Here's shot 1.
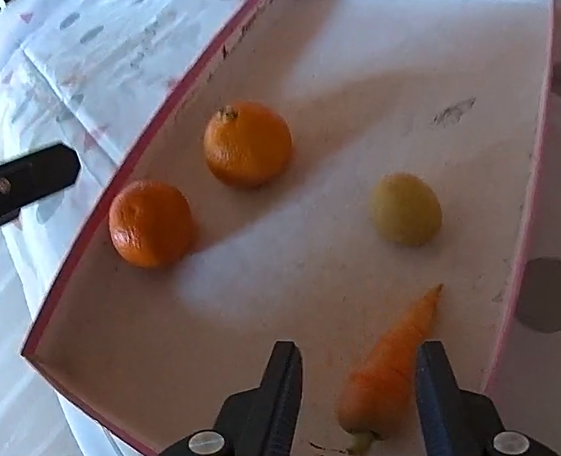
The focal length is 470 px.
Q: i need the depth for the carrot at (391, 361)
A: ~14.7 cm
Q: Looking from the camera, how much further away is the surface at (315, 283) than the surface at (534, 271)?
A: ~3.0 cm
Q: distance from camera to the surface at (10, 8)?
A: ~58.9 cm
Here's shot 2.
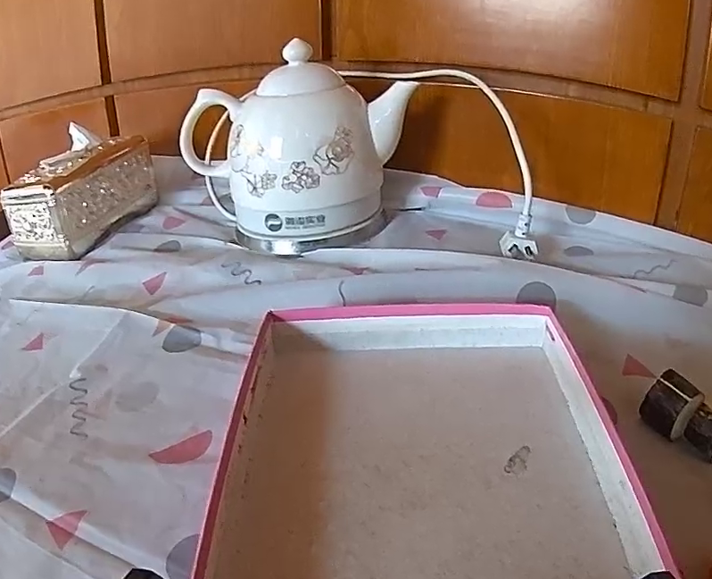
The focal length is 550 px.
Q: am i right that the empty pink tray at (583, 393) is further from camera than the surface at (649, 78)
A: No
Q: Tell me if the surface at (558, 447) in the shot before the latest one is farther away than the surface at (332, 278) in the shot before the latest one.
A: No
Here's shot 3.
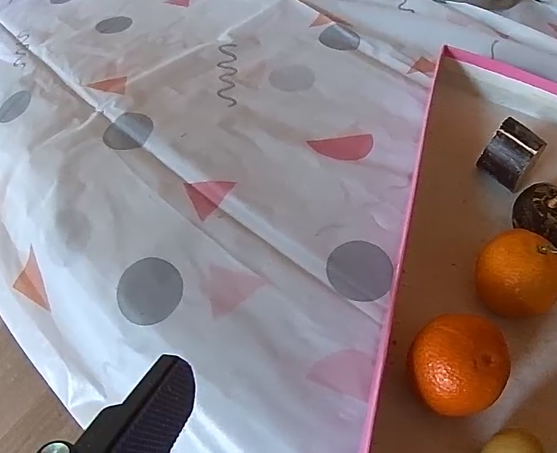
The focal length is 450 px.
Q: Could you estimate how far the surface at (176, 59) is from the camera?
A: ~29.6 cm
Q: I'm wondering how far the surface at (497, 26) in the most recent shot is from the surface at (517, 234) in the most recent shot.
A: ~27.9 cm
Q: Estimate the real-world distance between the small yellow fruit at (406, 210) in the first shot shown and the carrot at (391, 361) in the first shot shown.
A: ~5.7 cm
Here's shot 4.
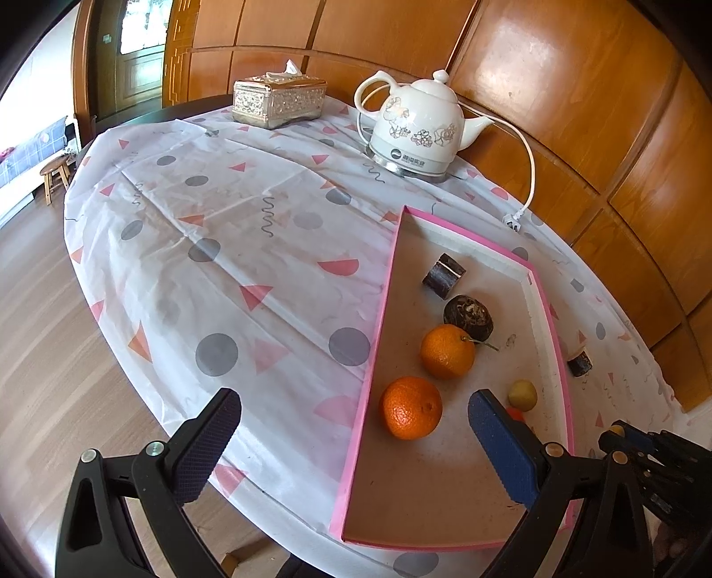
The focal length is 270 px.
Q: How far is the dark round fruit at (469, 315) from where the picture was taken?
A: ~21.4 cm
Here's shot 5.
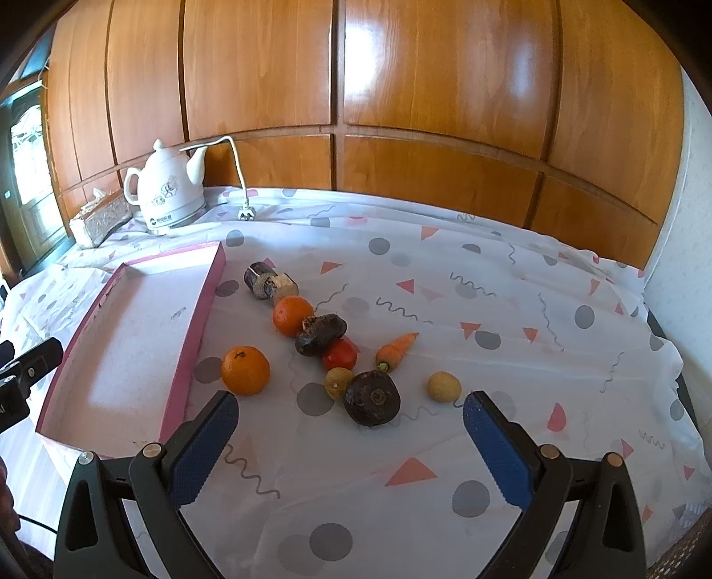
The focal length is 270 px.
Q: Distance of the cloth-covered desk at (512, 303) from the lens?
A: ~32.1 cm
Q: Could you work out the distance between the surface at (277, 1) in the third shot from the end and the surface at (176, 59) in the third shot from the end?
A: ~10.7 cm
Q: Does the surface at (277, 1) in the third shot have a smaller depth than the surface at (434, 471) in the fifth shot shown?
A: No
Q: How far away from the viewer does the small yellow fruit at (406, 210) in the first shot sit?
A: ~16.8 cm
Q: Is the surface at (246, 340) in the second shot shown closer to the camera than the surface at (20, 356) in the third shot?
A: No
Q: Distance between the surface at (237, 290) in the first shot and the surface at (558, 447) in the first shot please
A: ~14.4 cm
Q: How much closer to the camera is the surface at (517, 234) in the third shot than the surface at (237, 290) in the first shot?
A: 2.9 cm
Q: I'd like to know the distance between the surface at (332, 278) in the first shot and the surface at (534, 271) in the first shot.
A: ~8.1 cm
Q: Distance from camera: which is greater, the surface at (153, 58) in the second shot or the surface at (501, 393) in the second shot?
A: The surface at (153, 58) in the second shot
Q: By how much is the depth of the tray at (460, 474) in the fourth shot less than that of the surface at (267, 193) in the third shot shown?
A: 6.8 cm
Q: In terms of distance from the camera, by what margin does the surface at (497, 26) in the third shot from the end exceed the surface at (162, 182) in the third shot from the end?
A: ~12.4 cm
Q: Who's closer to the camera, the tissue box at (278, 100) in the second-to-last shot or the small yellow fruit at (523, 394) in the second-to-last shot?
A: The small yellow fruit
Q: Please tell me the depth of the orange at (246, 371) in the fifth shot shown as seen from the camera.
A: ~20.1 cm
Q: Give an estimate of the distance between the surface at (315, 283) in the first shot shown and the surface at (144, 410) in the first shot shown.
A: ~9.4 cm
